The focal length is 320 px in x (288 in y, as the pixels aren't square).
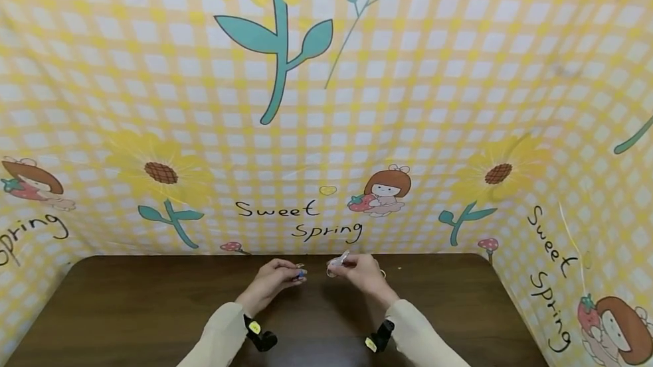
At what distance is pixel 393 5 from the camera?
38.6 centimetres

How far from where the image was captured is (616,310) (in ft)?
1.416

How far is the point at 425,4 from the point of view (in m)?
0.395

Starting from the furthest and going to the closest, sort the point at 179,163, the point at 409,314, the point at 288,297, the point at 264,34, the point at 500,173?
1. the point at 288,297
2. the point at 500,173
3. the point at 179,163
4. the point at 409,314
5. the point at 264,34

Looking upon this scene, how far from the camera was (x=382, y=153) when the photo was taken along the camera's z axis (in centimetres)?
56.0

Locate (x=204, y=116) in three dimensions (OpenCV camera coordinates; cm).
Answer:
(-17.1, -10.4, 46.2)

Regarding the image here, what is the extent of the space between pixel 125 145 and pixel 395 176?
46.4 cm

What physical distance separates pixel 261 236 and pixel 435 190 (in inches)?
15.29

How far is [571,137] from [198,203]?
69.0 cm

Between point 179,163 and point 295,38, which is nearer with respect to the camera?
point 295,38

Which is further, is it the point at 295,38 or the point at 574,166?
the point at 574,166

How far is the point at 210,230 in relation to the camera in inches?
27.27

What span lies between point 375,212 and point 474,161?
0.223m

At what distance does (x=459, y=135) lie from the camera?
1.793ft

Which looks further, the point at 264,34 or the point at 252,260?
the point at 252,260

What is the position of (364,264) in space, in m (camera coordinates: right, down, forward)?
(0.071, 0.167, 0.594)

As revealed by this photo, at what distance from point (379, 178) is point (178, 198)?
386mm

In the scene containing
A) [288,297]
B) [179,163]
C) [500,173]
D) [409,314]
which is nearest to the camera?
[409,314]

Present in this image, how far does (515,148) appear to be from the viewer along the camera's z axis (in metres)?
0.594

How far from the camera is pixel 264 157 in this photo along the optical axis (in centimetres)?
52.2

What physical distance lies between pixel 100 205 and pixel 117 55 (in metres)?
0.358

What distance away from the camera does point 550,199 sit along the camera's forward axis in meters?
0.612

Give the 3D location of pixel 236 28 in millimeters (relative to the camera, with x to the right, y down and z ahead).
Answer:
(-102, -194, 375)
